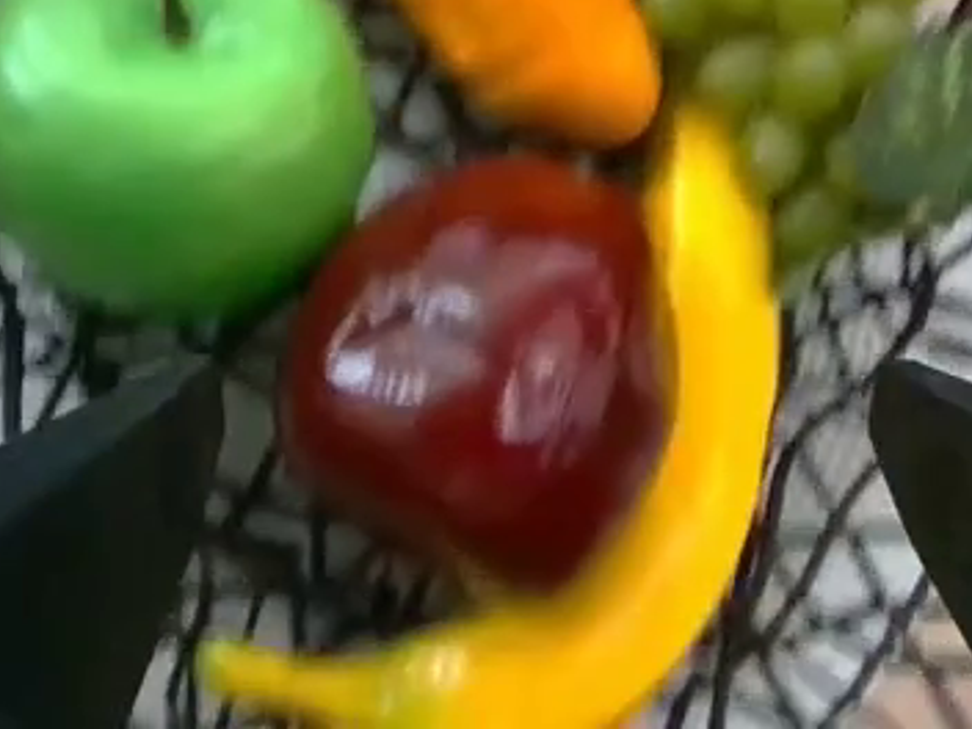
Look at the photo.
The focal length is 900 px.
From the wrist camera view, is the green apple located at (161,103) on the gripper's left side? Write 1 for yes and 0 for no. 1
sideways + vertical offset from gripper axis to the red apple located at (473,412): 1.0 cm left; 2.5 cm down
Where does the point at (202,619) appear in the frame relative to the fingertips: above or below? below
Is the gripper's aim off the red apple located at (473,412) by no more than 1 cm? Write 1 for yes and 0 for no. 0
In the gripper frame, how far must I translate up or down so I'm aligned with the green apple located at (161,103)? 2.6 cm up
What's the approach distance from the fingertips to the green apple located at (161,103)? 4.9 cm
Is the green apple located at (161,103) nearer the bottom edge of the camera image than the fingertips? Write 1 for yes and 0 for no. 0
